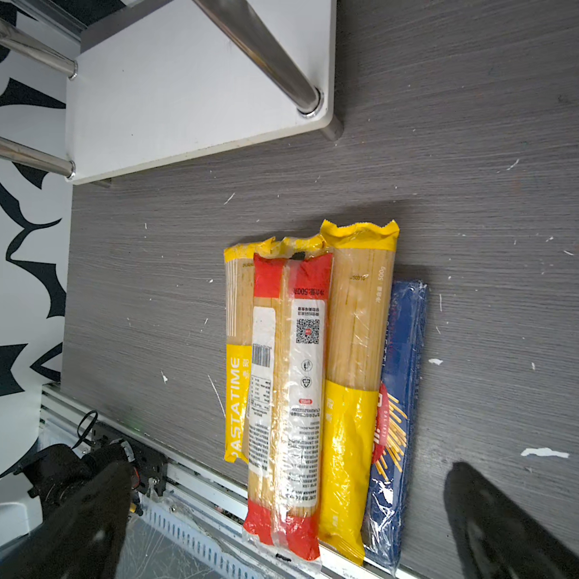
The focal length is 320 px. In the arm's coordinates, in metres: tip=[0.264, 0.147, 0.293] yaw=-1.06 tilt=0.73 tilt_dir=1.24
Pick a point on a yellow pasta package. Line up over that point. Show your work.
Yellow pasta package: pixel (361, 244)
Spot straight below the gripper: (439, 358)
Gap right in the picture ≈ -0.062 m
Gap up in the picture ≈ 0.108 m
Picture right, in the arm's axes = (cos(yaw), sin(yaw)) = (cos(-1.06), sin(-1.06)) = (0.489, -0.872)
Picture up, in the arm's axes = (-sin(yaw), cos(yaw)) = (0.872, 0.489)
Move = gap right × picture right + gap up × picture up = -0.062 × (0.489, -0.872) + 0.108 × (0.872, 0.489) = (0.064, 0.107) m
Goal = tip + move = (0.264, 0.147) + (0.064, 0.107) = (0.328, 0.254) m
Distance to move = √(0.064² + 0.107²) = 0.125 m
Lined up before moving (within 0.02 m)? 0.125 ≥ 0.02, so no
